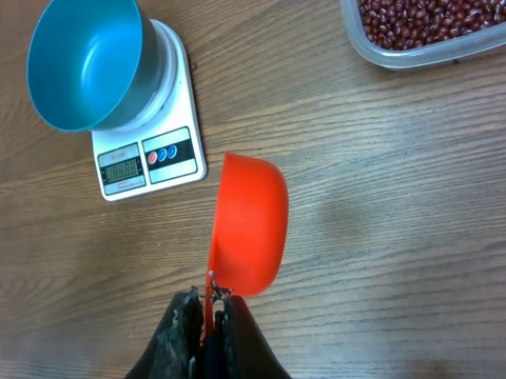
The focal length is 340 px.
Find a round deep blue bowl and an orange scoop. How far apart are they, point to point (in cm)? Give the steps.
Round deep blue bowl: pixel (92, 70), depth: about 43.6 cm
Orange scoop: pixel (251, 210), depth: about 12.3 cm
Gap in the image plane: about 23.6 cm
Depth gap = 43.6 - 12.3 = 31.3 cm
Distance = sqrt(gap in the image plane^2 + depth gap^2) = sqrt(23.6^2 + 31.3^2) = 39.2 cm
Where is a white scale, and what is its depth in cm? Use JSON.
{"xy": [149, 153], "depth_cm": 41.6}
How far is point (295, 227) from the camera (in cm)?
35.4
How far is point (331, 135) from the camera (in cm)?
34.5
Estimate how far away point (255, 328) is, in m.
0.072
